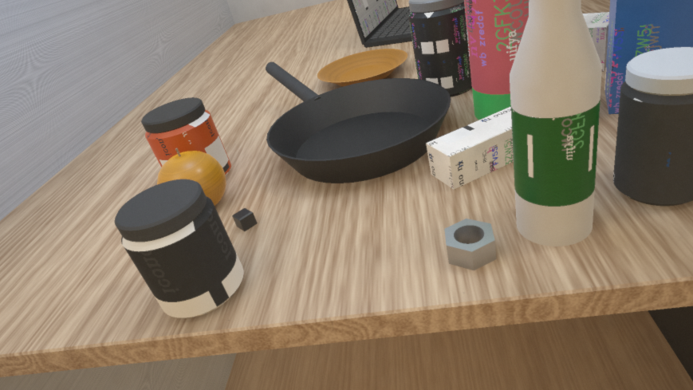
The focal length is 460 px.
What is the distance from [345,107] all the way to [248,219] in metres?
0.272

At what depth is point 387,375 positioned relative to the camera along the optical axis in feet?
3.830

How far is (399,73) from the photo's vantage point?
823mm

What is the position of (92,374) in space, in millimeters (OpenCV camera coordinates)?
(-444, 315, 809)

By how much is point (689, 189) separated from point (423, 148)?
10.10 inches

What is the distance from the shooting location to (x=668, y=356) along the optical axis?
1.038 metres

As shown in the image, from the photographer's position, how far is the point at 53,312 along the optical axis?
0.459 m

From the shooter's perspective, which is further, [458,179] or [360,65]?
[360,65]

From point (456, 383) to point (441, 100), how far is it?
2.571ft

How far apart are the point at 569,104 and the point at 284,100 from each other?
609 millimetres

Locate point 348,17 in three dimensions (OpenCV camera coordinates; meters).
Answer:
(0.006, -0.529, 1.362)

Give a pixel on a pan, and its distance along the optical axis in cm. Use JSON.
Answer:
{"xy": [357, 127], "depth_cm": 65.8}

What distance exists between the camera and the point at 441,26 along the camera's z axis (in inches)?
24.52

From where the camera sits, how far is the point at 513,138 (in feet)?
1.160

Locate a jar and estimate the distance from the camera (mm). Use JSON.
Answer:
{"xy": [663, 128], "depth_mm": 345}

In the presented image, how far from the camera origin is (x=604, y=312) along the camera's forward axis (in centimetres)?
34.1

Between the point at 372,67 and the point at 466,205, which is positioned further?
the point at 372,67

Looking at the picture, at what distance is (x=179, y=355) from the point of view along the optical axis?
0.402 meters

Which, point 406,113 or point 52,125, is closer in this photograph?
point 406,113
